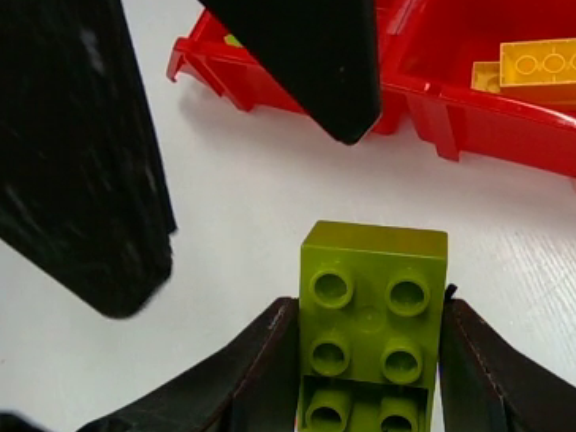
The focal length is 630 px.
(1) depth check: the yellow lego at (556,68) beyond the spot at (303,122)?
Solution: No
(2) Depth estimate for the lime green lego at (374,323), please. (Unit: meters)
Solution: 0.132 m
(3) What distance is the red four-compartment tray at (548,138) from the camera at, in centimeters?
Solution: 31.9 cm
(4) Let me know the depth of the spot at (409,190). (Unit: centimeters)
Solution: 39.5 cm
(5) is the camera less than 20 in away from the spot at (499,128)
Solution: Yes
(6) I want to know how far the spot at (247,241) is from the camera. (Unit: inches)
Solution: 16.7 in
